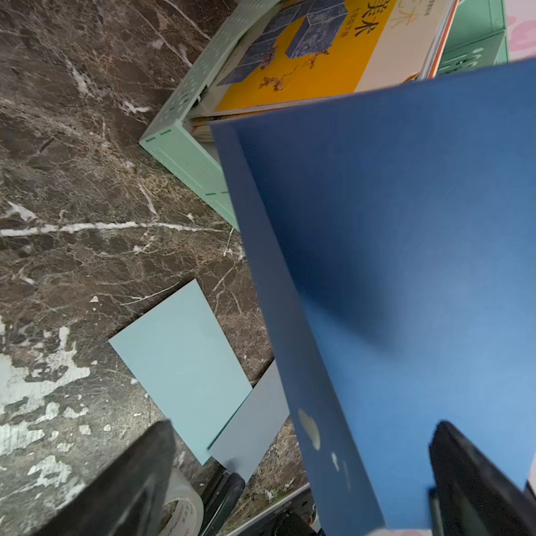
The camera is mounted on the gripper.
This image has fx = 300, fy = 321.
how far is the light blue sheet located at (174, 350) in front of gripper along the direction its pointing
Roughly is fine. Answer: 222 mm
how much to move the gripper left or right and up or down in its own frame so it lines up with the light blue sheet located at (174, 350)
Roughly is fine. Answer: Left by 157 mm; down by 162 mm
